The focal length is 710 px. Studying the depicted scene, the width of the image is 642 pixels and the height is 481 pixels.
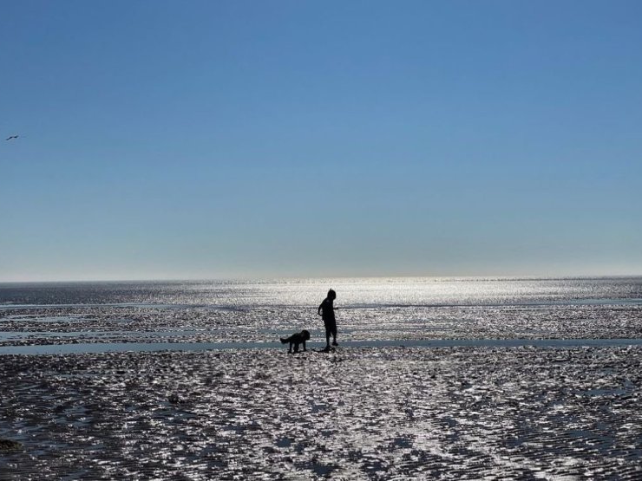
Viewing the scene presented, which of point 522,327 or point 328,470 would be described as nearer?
point 328,470

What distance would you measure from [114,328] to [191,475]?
39.0m

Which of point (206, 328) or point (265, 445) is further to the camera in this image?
point (206, 328)

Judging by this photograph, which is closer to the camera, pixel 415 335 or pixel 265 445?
pixel 265 445

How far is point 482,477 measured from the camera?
10340 millimetres

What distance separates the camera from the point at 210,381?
20.8 meters

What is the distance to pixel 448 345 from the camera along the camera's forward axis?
106 ft

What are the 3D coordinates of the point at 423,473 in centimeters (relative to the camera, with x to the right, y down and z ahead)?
(152, 346, 1060)

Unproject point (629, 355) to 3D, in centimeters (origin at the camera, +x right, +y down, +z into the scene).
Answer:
(1160, 434, 2691)

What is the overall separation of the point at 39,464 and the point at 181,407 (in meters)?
5.42

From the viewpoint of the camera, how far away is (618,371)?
22.3 metres

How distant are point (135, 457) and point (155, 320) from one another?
155 feet

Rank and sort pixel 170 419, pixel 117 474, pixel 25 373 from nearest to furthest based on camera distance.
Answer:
pixel 117 474 → pixel 170 419 → pixel 25 373

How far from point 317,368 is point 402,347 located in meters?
8.03

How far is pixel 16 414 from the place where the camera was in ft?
52.0

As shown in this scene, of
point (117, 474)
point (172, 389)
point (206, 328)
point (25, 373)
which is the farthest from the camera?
point (206, 328)

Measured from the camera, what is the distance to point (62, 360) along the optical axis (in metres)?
27.1

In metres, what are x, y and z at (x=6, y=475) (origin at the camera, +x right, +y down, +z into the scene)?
(-4.68, 3.50, 10.62)

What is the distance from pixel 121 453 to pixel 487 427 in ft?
22.3

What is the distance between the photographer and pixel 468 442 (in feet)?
41.2

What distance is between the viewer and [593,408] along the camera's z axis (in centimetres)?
1578

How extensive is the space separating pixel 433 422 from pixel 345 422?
1.75 meters

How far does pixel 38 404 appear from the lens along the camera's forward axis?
1722 cm
